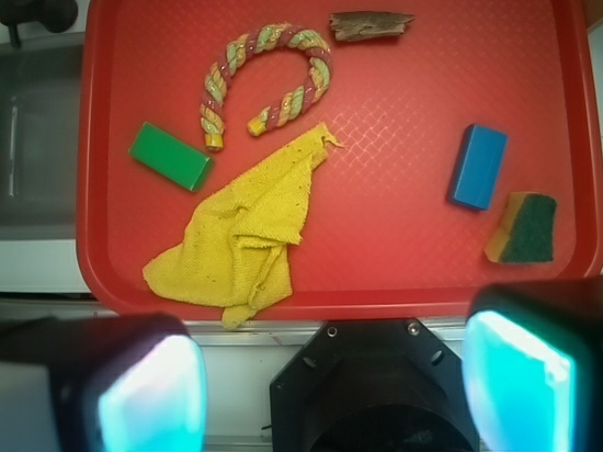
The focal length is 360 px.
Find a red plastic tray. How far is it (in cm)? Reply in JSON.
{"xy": [493, 54], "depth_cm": 30.6}
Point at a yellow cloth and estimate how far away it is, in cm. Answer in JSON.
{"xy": [227, 264], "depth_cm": 27.8}
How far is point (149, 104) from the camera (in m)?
0.299
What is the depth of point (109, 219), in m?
0.291
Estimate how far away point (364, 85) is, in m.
0.301
